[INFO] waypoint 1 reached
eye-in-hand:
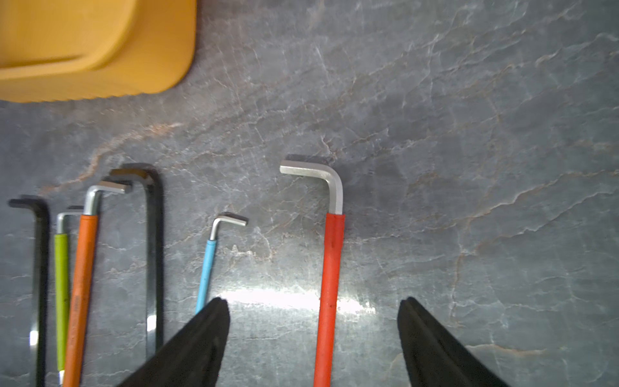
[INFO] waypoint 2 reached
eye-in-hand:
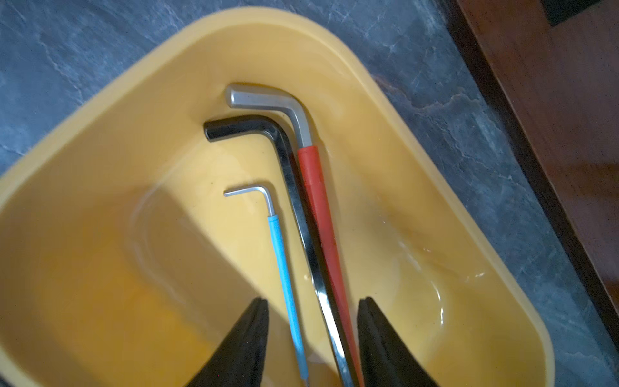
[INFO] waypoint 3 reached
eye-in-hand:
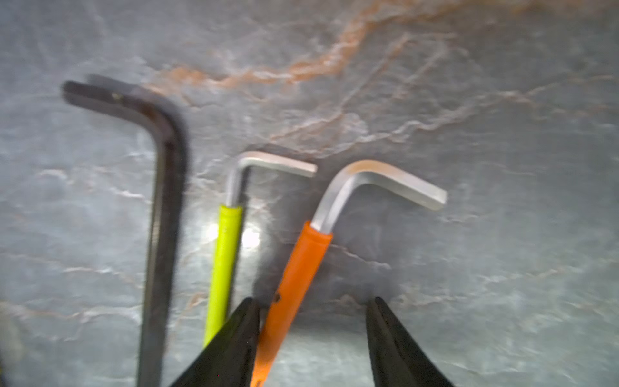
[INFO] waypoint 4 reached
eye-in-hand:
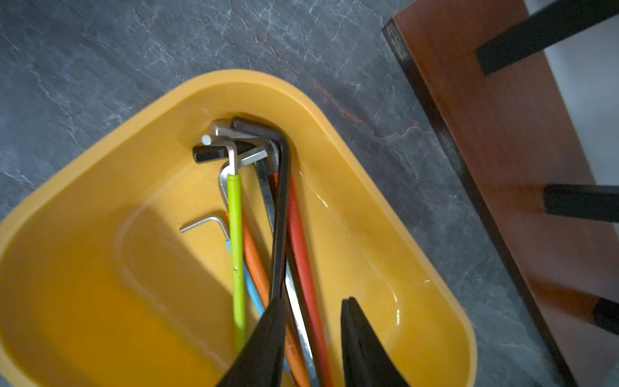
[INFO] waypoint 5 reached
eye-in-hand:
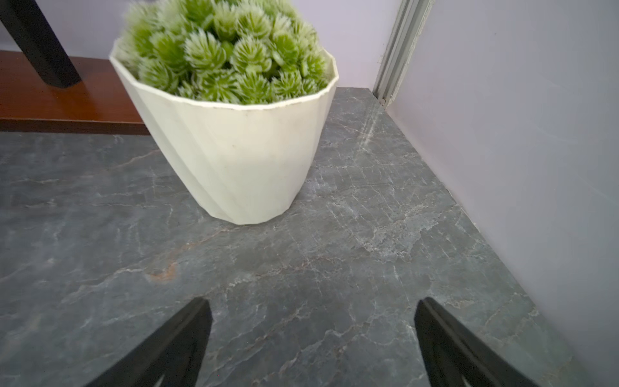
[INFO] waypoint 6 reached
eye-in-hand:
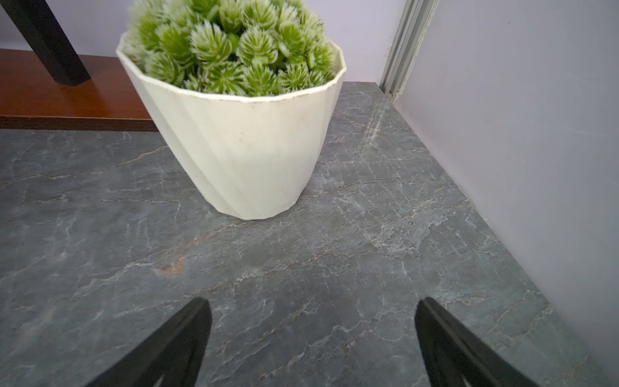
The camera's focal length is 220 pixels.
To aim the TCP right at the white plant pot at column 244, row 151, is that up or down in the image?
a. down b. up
b
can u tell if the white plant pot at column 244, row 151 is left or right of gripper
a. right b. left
b
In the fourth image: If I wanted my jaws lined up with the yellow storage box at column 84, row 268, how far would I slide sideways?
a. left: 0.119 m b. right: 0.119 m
a
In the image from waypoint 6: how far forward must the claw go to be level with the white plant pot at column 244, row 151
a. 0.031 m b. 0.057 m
b
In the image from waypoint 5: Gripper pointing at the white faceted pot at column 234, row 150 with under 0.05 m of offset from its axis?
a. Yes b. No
b
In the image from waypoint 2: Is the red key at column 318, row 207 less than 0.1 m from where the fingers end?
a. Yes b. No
a
